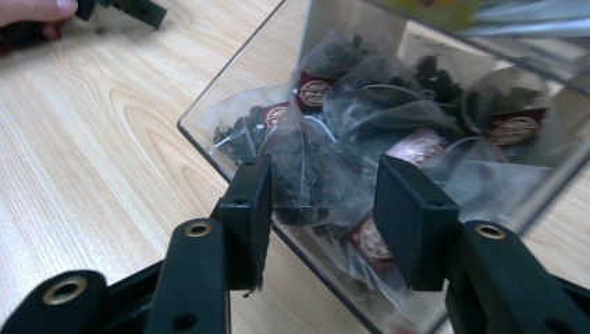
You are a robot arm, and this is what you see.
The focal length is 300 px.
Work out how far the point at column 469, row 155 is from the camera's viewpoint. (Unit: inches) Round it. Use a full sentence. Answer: The distance between the lens and the point at column 469, row 155 is 4 in.
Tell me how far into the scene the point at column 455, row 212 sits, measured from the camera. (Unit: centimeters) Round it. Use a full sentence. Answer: The point at column 455, row 212 sits 7 cm from the camera.
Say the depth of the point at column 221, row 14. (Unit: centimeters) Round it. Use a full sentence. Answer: The range from the camera to the point at column 221, row 14 is 36 cm.
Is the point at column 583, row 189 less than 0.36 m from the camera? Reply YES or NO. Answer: YES
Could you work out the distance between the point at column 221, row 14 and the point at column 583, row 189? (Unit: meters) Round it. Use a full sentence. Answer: The distance separating the point at column 221, row 14 and the point at column 583, row 189 is roughly 0.38 m.
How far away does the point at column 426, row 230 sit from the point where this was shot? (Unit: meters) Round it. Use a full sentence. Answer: The point at column 426, row 230 sits 0.07 m from the camera.
